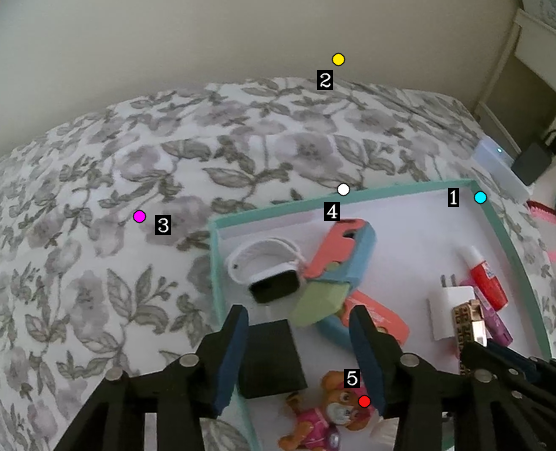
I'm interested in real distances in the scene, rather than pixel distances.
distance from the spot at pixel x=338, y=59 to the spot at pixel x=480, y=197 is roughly 33.9 cm
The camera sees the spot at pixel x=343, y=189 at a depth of 26.4 cm.
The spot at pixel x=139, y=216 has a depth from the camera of 25.2 cm.
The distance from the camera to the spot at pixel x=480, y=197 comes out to 23.2 cm.
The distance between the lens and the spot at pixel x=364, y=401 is 12.8 cm.
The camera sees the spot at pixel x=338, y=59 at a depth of 39.4 cm.
